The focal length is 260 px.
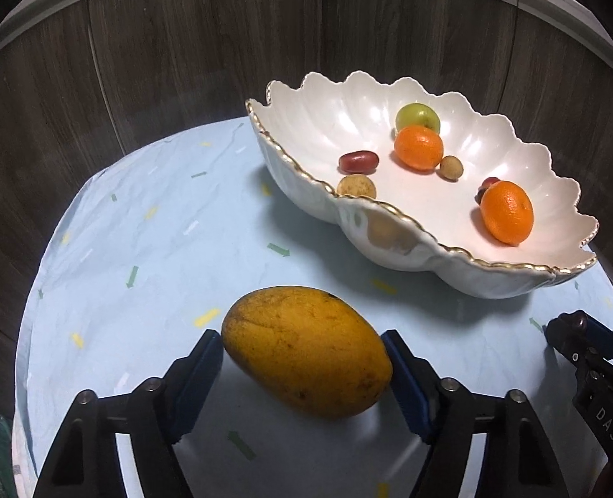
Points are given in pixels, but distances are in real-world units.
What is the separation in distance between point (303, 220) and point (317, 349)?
0.103 meters

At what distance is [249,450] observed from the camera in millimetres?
82

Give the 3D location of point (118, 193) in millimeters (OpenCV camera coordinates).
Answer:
(-183, -58, 197)

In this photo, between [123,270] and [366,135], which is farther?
[366,135]

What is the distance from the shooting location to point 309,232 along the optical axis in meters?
0.165

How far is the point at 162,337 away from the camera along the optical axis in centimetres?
11.3

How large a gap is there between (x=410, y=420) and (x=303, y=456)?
0.049 meters

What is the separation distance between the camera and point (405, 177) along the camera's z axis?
200 millimetres

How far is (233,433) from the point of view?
0.087m

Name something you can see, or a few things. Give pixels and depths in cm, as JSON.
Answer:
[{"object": "cloth", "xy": [145, 241], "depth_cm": 15.7}, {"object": "yellow mango", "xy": [308, 352], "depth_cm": 8.3}]

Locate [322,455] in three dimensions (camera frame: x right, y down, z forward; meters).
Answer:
(0.007, 0.086, 0.082)

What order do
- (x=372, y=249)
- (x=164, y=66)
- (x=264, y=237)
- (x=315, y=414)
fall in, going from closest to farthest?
(x=315, y=414) → (x=372, y=249) → (x=264, y=237) → (x=164, y=66)

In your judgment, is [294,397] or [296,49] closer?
[294,397]

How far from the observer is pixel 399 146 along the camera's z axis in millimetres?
199

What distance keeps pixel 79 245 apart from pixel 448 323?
0.899 feet

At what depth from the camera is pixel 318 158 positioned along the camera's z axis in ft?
0.674

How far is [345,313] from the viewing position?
0.096m

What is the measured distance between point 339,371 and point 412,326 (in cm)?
6.2
